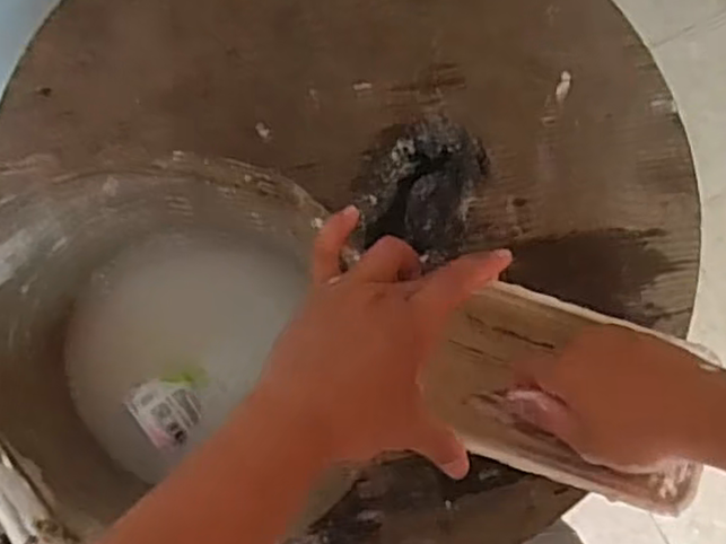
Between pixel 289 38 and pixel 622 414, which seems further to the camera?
pixel 289 38

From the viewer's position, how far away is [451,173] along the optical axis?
593 millimetres

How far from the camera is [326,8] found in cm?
66.2

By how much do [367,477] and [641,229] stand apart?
304 millimetres

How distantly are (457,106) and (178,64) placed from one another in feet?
0.763

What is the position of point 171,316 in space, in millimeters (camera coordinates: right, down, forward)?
(-143, 33, 597)

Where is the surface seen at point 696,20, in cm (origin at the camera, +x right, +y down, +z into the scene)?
(62.6, -47.3, 141.7)

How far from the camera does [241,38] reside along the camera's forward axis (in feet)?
2.146

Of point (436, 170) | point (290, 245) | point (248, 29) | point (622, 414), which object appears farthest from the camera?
point (248, 29)

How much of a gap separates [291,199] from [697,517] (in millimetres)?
1166

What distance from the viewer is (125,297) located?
58.1 cm

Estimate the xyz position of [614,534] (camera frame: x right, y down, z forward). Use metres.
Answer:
(0.441, 0.460, 1.338)

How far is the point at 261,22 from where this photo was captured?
0.657 metres

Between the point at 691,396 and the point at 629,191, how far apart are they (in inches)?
10.29

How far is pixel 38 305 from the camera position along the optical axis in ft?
1.705

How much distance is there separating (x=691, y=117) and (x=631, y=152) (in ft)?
2.741

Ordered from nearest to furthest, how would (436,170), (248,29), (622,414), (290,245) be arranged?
(622,414) < (290,245) < (436,170) < (248,29)

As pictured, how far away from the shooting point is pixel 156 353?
23.37 inches

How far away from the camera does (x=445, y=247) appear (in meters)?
0.617

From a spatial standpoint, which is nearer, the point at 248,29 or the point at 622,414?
the point at 622,414

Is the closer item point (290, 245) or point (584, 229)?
point (290, 245)

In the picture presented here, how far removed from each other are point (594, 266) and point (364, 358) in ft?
0.959

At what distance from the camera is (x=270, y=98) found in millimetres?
656
